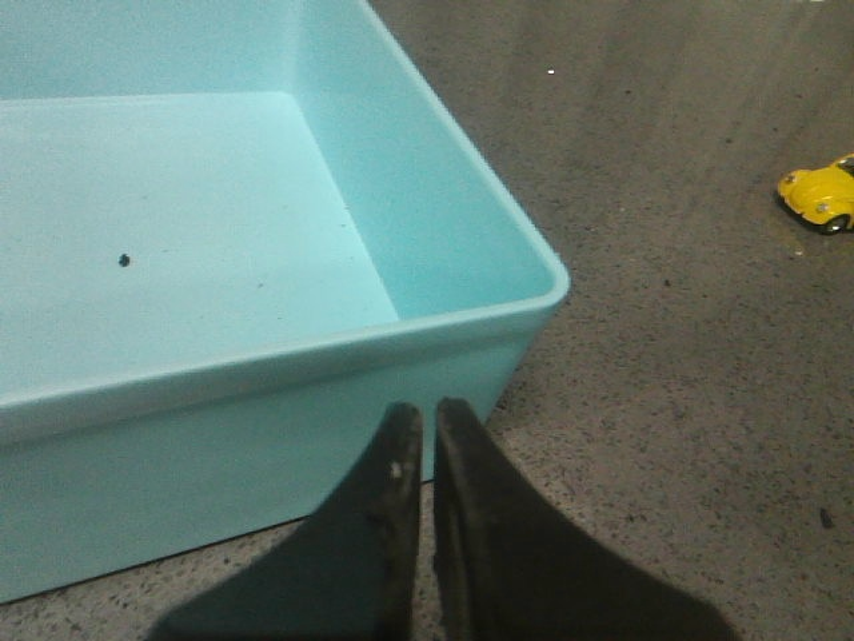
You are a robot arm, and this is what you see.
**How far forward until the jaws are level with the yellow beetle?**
around 12.4 inches

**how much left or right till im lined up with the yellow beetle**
9.9 inches right

